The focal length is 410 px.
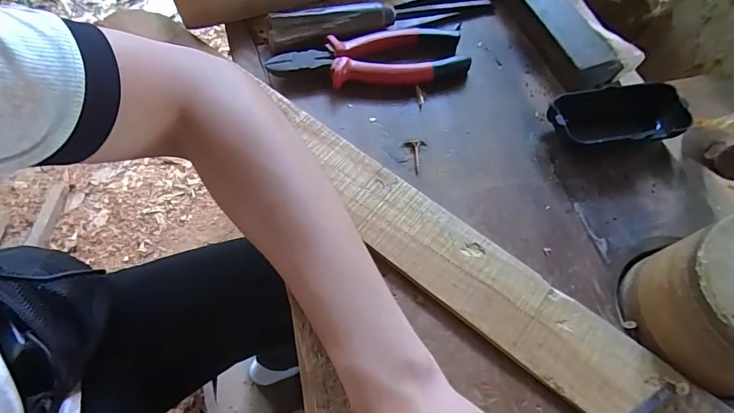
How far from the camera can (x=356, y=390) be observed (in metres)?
0.24

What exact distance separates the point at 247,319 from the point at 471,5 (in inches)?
17.09

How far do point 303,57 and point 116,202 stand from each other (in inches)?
41.26

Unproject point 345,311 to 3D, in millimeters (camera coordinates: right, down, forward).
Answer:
(-14, 64, 249)

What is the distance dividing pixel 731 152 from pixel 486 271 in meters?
0.17

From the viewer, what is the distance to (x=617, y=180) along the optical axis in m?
0.36

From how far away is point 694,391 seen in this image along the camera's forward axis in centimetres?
27.6

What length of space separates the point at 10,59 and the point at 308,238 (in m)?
0.19

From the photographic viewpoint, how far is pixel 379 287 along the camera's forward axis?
10.53 inches

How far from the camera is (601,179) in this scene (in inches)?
14.07

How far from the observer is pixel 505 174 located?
0.35 meters

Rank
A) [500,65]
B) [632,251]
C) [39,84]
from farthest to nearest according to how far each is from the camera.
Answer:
[500,65]
[632,251]
[39,84]

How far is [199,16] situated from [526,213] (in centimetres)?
35.7

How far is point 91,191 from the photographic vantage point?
118.7cm

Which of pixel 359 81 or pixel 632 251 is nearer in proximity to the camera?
pixel 632 251

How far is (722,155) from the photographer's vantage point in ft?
0.94

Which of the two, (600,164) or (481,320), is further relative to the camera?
(600,164)

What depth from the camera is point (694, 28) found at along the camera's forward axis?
0.58 meters

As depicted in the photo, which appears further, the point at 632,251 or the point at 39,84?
the point at 632,251

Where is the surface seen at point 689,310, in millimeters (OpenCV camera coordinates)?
(190, 62, 254)

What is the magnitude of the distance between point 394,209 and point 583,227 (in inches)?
5.94

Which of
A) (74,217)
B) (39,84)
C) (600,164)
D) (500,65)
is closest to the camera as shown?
(39,84)

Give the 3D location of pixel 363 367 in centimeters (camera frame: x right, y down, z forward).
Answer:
(-0.2, 9.4, 23.9)
